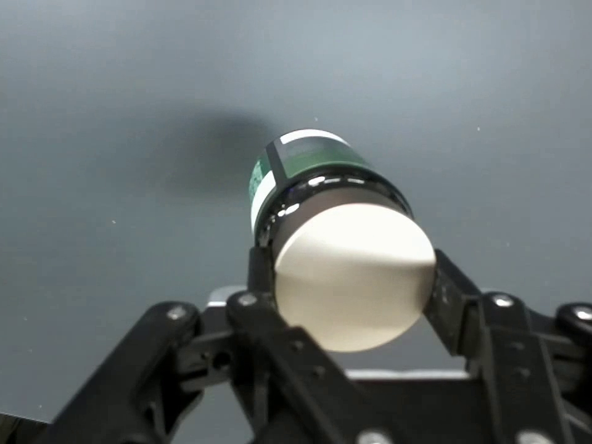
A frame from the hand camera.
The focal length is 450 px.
(1) Guess how far the spot at pixel (291, 280) is from the lens.
A. 10 in
B. 6 in
C. 18 in
D. 32 in
Solution: B.
(2) How far is it from the spot at pixel (97, 288) over to the spot at pixel (299, 80)?
A. 14 in
B. 9 in
Solution: B.
(3) How far into the scene is the spot at pixel (299, 80), counting from the camera?
A. 7 in
B. 3 in
C. 13 in
Solution: C.
(4) From where this photo was taken, how far away is the spot at pixel (185, 156)?
A. 8 in
B. 13 in
Solution: B.
(5) Need depth of the spot at pixel (499, 94) from the camera.
A. 7 in
B. 14 in
Solution: B.
(6) Which is further off, the spot at pixel (538, 380) or the spot at pixel (97, 288)?
A. the spot at pixel (97, 288)
B. the spot at pixel (538, 380)
Solution: A.
(7) So how far away from us is the spot at pixel (62, 198) in this picture?
A. 6 in
B. 4 in
C. 13 in
D. 9 in
Solution: C.
